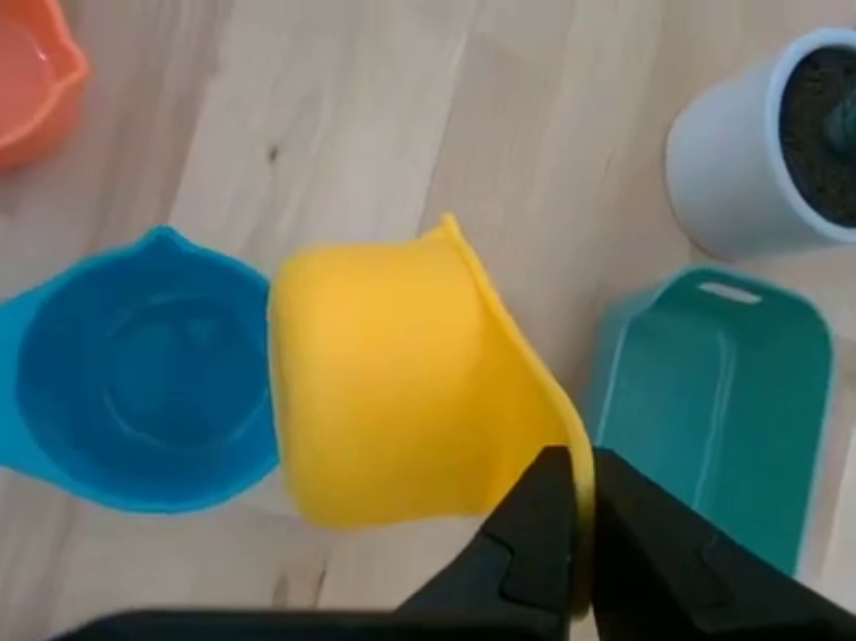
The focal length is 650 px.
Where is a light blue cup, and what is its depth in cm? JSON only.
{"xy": [89, 387], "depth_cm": 22.8}
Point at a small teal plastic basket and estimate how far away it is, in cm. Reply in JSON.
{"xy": [704, 403], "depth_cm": 34.1}
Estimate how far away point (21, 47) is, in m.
0.227
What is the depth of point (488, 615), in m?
0.056
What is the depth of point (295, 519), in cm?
26.9
